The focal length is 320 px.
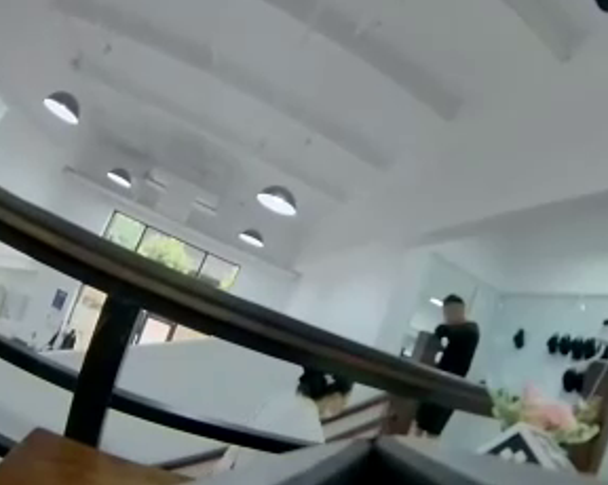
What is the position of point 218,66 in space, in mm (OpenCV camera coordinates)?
(-1292, -2573, 4487)

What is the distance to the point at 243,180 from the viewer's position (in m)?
6.367

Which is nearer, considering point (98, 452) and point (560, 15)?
point (98, 452)

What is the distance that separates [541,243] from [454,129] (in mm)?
2116

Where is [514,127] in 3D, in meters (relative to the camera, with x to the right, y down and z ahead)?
(1.936, -1.162, 2.583)

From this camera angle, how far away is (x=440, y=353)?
101.19 inches

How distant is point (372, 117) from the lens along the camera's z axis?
4.280 meters

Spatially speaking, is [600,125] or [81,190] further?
[81,190]

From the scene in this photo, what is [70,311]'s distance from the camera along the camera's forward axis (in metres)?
6.037

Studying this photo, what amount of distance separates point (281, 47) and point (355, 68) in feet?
3.218

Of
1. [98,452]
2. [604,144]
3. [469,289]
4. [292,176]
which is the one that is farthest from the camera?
[292,176]

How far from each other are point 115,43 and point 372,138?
13.875 feet

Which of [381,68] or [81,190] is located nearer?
[381,68]

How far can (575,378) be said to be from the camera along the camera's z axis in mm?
2719

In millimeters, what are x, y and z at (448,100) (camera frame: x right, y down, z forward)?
(1714, -1816, 3573)

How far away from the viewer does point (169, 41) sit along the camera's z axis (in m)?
4.264

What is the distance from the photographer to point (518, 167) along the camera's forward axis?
7.650ft

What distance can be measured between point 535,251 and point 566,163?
9.034 ft

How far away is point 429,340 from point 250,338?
2.459 meters

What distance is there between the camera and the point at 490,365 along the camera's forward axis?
13.085 ft

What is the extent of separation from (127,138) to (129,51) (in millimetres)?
2105

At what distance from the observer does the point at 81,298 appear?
6.234m

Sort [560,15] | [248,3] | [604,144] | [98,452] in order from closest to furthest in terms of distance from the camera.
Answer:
1. [98,452]
2. [604,144]
3. [560,15]
4. [248,3]
